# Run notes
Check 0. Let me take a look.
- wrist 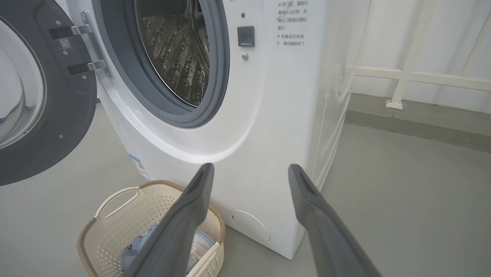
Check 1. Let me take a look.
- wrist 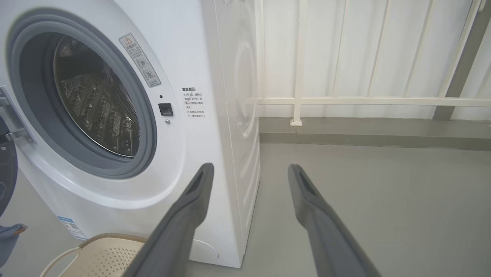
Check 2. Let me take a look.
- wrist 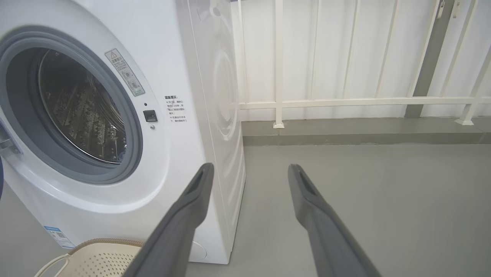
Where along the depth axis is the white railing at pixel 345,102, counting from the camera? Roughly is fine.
That's 42 in.

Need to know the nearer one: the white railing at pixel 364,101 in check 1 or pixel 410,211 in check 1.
Pixel 410,211 in check 1 is the nearer one.

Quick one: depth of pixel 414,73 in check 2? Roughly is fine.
It's 39 in away.

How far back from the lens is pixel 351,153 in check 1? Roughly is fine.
It's 37 in away.

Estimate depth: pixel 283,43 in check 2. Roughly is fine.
Pixel 283,43 in check 2 sits about 39 in away.

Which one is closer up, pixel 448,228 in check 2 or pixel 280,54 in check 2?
That's pixel 448,228 in check 2.

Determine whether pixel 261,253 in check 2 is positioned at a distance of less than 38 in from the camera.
yes

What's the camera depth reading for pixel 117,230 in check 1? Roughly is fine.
Close to 20 in.

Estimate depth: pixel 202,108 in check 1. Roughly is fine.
11 in.

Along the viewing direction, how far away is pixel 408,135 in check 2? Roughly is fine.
The camera is 39 in from pixel 408,135 in check 2.

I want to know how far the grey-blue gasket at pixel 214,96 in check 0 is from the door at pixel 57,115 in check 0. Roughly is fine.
14 in or so.

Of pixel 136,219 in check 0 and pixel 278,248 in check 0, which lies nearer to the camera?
Pixel 278,248 in check 0, I think.

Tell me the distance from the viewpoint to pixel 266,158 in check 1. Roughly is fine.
I'd estimate 38 in.

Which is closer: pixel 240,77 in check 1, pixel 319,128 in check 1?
It's pixel 240,77 in check 1.

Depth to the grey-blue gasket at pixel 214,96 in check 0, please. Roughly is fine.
The grey-blue gasket at pixel 214,96 in check 0 sits about 11 in away.

